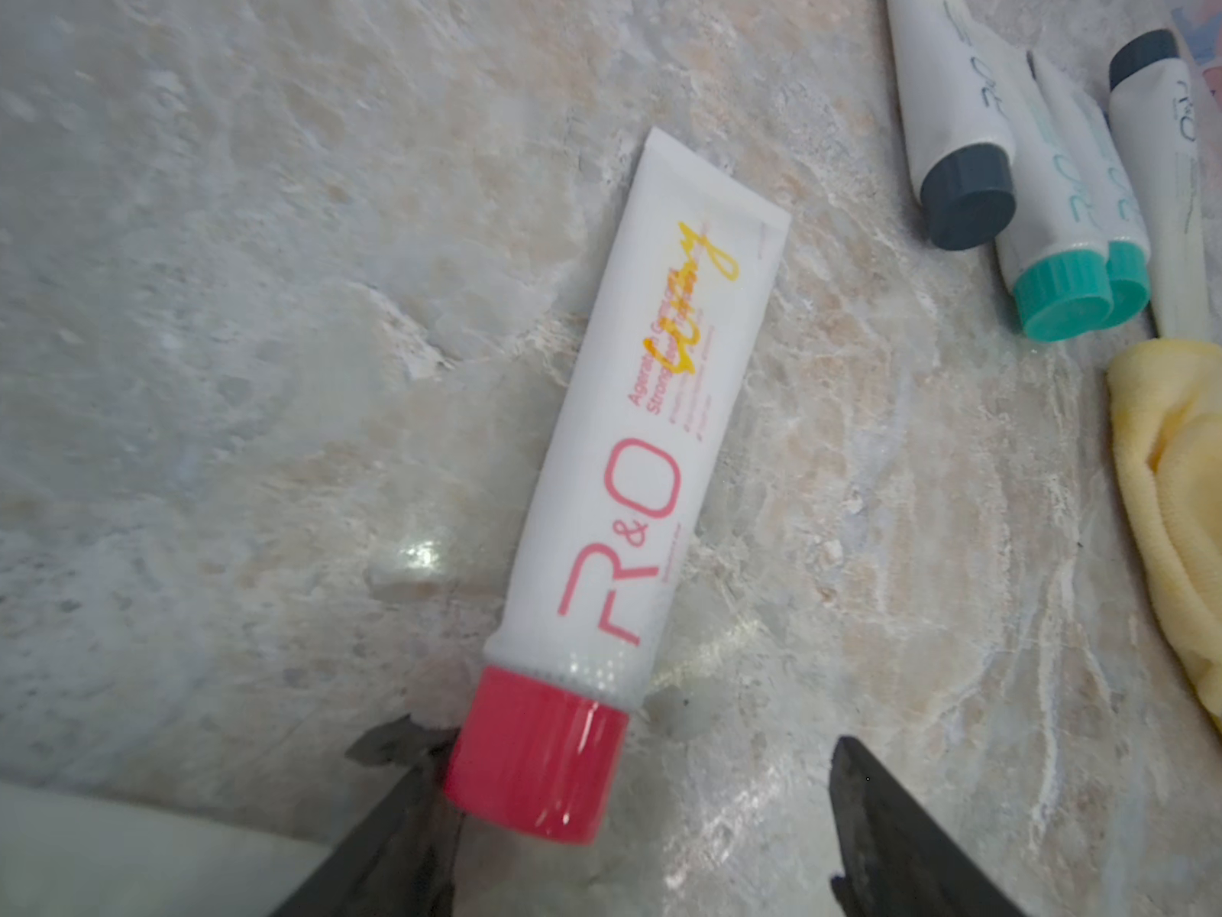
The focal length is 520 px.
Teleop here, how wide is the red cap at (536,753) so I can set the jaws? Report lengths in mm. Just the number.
27
